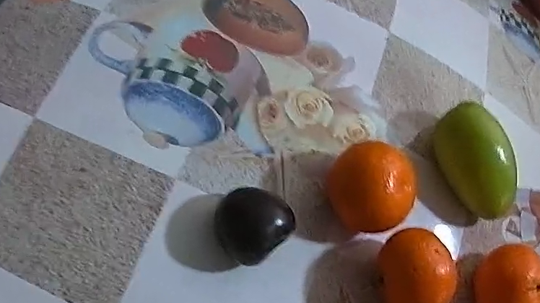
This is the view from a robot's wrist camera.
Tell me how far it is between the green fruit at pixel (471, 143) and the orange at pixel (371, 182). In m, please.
Around 0.059 meters, point to point.
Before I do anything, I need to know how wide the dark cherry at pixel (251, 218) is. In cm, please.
About 2.7 centimeters, judging by the image.
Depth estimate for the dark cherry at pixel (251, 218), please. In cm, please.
Looks like 15.4 centimeters.
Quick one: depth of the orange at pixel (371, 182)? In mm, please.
Estimated at 153 millimeters.
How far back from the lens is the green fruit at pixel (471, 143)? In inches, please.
About 6.5 inches.
